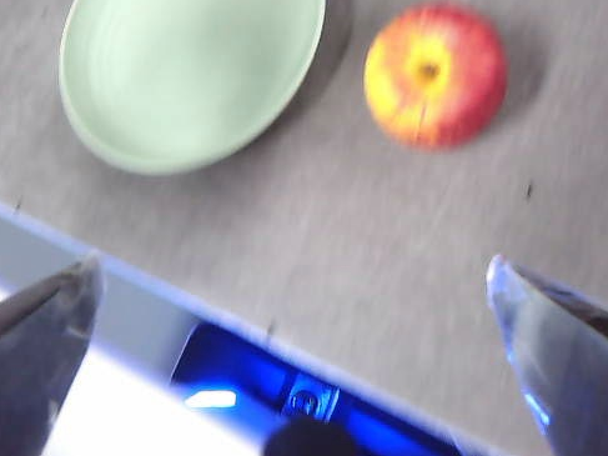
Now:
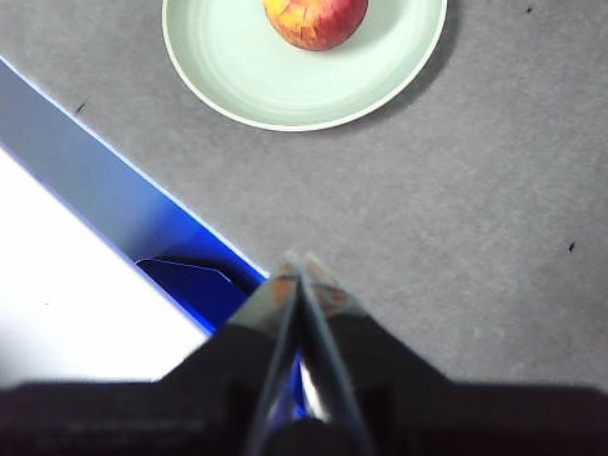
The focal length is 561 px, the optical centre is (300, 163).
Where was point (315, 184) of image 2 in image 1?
[250, 208]
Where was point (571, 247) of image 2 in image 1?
[531, 192]
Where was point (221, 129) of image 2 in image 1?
[148, 182]
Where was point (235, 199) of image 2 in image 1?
[177, 249]
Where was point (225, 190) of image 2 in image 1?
[165, 243]
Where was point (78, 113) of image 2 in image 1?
[18, 210]
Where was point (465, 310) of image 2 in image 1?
[433, 297]
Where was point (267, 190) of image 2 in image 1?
[205, 230]
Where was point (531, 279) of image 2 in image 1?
[496, 240]
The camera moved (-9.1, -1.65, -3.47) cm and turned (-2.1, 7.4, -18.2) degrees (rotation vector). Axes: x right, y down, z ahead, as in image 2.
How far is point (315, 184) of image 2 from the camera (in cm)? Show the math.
In image 1: (250, 208)
Lens distortion: small
Without the rotation = (250, 208) rotated by (2.1, -7.4, 18.2) degrees = (168, 159)
Disparity in x = 168 - 315 = -147 px
Pixels from centre = 168 - 300 = -132 px
Depth = (focal length × move right - pixels from centre × move ahead) / disparity = (561 × (-9.1) - (-132) × (-3.47)) / (-147) = (-5105.1 - 458.04) / (-147) = -5563.14 / (-147) = 37.8 cm
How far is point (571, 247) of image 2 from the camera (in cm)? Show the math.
In image 1: (531, 192)
Lens distortion: small
Without the rotation = (531, 192) rotated by (2.1, -7.4, 18.2) degrees = (434, 227)
Disparity in x = 434 - 571 = -137 px
Pixels from centre = 434 - 300 = 134 px
Depth = (focal length × move right - pixels from centre × move ahead) / disparity = (561 × (-9.1) - 134 × (-3.47)) / (-137) = (-5105.1 - (-464.98)) / (-137) = -4640.12 / (-137) = 33.9 cm
